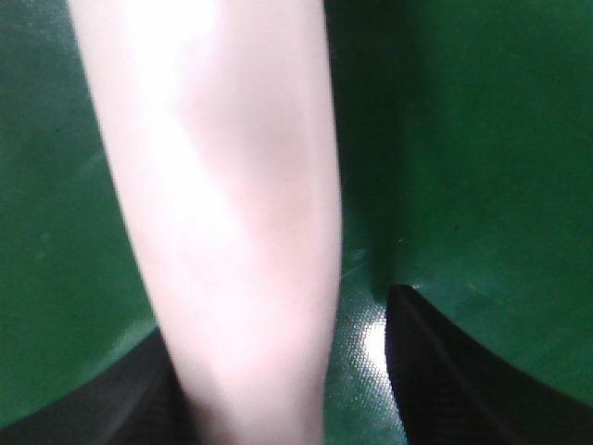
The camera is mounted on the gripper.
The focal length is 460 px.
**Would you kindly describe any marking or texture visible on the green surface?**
The green surface looks mostly smooth and slightly shiny, with small light specks and glare.

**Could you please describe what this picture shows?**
A blurry, pale pinkish-white elongated object appears in front of a dark green surface, with dark gripper fingers at the bottom of the view.

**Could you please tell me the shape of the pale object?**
It is long and narrow with gently curved sides.

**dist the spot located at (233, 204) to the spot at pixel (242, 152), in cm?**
0.9

